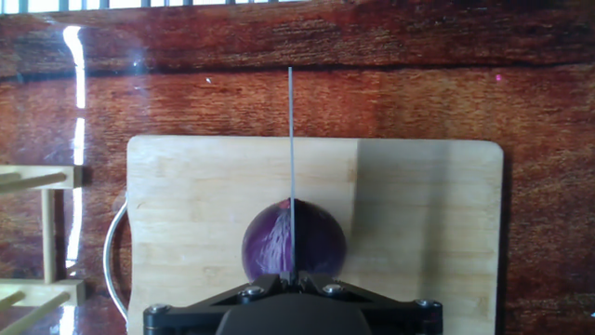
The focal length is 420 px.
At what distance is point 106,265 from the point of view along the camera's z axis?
400mm

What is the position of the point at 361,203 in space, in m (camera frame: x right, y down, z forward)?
(0.054, 0.036, 0.376)

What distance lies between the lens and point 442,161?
14.59 inches

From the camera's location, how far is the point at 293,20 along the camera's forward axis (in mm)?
388

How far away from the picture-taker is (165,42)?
395 mm

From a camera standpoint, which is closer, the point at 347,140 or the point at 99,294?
the point at 347,140

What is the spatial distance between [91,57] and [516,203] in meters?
0.418

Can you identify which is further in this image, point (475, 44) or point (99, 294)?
point (99, 294)

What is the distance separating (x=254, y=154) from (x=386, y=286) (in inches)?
6.62

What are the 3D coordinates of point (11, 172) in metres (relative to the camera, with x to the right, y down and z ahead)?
(-0.269, 0.008, 0.392)

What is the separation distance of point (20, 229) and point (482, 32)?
474mm

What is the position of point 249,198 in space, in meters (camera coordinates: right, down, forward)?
(-0.046, 0.032, 0.380)

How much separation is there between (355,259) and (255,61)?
0.203 meters

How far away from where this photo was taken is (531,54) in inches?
14.93

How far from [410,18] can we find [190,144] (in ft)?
0.756

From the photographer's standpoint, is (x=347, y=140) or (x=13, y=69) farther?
(x=13, y=69)

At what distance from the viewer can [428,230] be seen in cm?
37.4

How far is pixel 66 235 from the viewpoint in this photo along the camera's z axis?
40.8 centimetres

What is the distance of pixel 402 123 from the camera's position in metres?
0.387

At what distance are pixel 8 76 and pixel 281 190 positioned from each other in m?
0.285

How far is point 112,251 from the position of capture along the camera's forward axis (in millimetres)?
405
